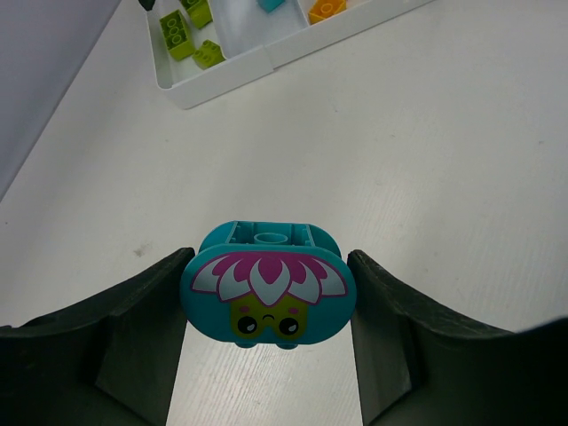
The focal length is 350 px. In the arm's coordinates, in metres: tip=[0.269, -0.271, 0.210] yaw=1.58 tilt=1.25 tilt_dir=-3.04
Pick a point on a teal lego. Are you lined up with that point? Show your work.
Teal lego: pixel (266, 284)
Spot straight below the gripper: (267, 258)
Offset right in the image ≈ 0.008 m
Offset up in the image ≈ -0.016 m
Image right, in the arm's axes = (cos(yaw), sin(yaw)) = (cos(1.58), sin(1.58)) = (-0.009, 1.000)
Image up, in the arm's axes = (-sin(yaw), cos(yaw)) = (-1.000, -0.009)
Move = offset right · image right + offset up · image up = 0.008 · (-0.009, 1.000) + (-0.016) · (-1.000, -0.009) = (0.016, 0.008) m
Goal = tip + move = (0.269, -0.271) + (0.016, 0.008) = (0.285, -0.263) m
Distance to move = √(0.016² + 0.008²) = 0.018 m
Lined up (within 0.02 m)? 0.018 < 0.02, so yes
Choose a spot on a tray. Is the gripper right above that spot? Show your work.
Tray: pixel (222, 80)
Spot straight below the gripper: (267, 258)
Offset right in the image ≈ -0.111 m
Offset up in the image ≈ 0.260 m
Image right, in the arm's axes = (cos(yaw), sin(yaw)) = (cos(1.58), sin(1.58)) = (-0.009, 1.000)
Image up, in the arm's axes = (-sin(yaw), cos(yaw)) = (-1.000, -0.009)
Move = offset right · image right + offset up · image up = -0.111 · (-0.009, 1.000) + 0.260 · (-1.000, -0.009) = (-0.259, -0.113) m
Goal = tip + move = (0.269, -0.271) + (-0.259, -0.113) = (0.010, -0.384) m
Distance to move = √((-0.259)² + (-0.113)²) = 0.283 m
Lined up (within 0.02 m)? 0.283 ≥ 0.02, so no
